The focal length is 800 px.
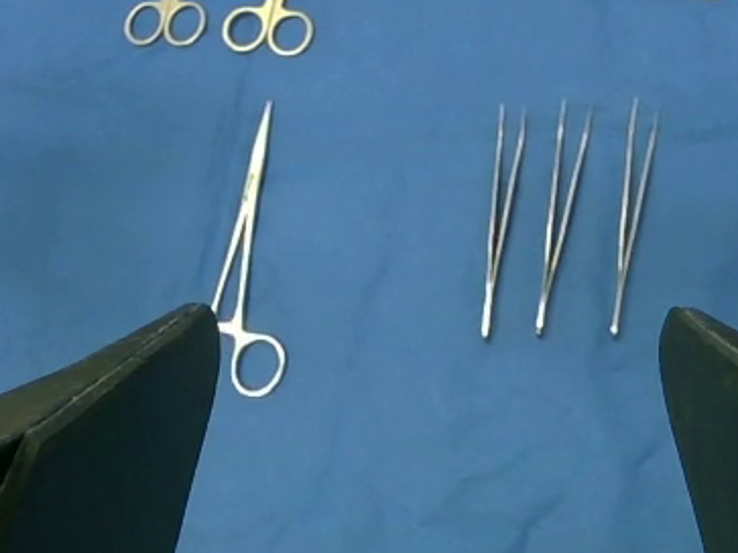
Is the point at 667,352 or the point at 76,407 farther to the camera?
the point at 667,352

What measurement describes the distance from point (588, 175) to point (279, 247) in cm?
16.4

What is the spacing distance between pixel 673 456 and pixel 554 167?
14.7cm

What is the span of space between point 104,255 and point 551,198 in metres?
0.245

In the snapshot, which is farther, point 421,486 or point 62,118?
point 62,118

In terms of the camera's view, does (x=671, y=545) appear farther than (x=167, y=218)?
No

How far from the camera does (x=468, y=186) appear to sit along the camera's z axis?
0.406 metres

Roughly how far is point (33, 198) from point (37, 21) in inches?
4.52

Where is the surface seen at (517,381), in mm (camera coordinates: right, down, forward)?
(71, 50, 382)

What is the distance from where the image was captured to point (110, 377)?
11.0 centimetres

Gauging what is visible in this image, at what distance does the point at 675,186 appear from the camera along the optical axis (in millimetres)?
377

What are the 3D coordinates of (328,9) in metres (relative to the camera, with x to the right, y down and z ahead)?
(-0.023, -0.152, 0.446)

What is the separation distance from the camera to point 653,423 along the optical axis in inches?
14.25

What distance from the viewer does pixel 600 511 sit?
14.25 inches

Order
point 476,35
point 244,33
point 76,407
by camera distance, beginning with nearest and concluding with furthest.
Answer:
point 76,407 < point 476,35 < point 244,33

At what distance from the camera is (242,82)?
0.451 meters

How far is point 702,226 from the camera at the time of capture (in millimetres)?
371

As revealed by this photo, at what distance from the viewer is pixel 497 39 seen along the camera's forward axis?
0.416m

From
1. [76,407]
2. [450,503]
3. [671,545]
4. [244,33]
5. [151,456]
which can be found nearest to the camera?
[76,407]

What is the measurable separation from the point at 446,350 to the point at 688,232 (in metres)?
0.130

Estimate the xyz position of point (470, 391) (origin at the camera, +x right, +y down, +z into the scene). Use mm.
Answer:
(49, 55, 387)

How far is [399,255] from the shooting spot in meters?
0.409

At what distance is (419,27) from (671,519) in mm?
278
